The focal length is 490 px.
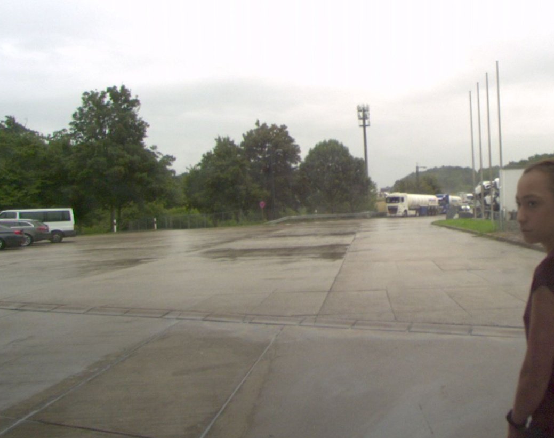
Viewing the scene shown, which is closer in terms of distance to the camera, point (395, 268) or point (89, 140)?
point (395, 268)

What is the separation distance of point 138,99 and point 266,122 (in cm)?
1979

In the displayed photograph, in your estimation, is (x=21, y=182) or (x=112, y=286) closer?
(x=112, y=286)

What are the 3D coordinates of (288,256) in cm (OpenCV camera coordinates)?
(54, 127, 1682)

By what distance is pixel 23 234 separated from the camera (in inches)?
1061

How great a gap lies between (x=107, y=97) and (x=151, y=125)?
4.23 metres

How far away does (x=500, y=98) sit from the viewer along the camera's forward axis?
87.1 ft

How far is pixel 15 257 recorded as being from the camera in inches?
876

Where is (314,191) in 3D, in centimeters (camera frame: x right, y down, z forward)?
(587, -386, 6851)

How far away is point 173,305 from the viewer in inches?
360

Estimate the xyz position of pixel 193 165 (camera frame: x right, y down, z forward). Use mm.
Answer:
(-9357, -6549, 62555)

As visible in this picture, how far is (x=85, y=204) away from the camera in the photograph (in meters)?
46.2

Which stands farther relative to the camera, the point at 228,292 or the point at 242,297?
the point at 228,292

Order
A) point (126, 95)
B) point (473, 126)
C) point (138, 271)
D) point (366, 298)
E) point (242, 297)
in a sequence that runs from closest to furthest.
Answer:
1. point (366, 298)
2. point (242, 297)
3. point (138, 271)
4. point (473, 126)
5. point (126, 95)

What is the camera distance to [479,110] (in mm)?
31390

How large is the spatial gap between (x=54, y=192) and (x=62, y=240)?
1644 centimetres

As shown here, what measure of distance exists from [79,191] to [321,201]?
1154 inches

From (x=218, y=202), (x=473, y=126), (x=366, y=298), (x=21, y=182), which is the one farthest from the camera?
(x=218, y=202)

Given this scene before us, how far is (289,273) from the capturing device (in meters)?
12.5

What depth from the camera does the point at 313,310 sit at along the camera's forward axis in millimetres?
7845

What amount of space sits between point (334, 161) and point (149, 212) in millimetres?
23874

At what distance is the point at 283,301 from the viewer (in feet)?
29.0

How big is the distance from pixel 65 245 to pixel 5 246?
3.66 m
